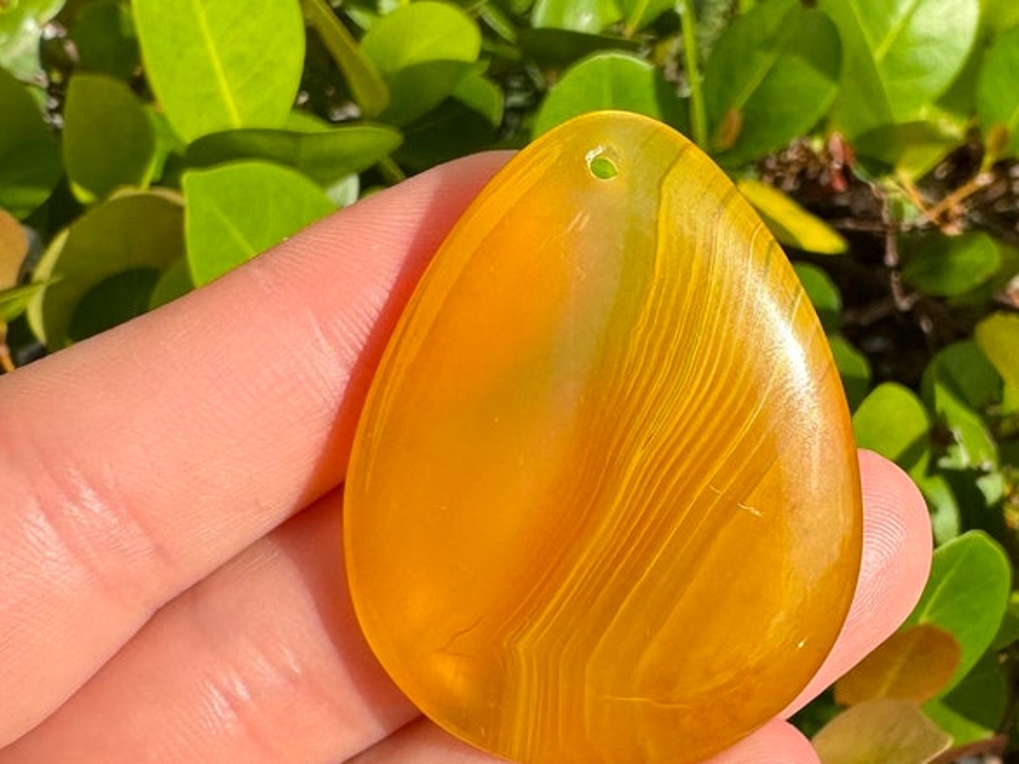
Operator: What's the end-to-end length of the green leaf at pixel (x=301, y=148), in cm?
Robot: 3.0 cm.
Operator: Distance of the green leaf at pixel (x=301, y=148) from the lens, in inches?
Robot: That's 11.2 in.
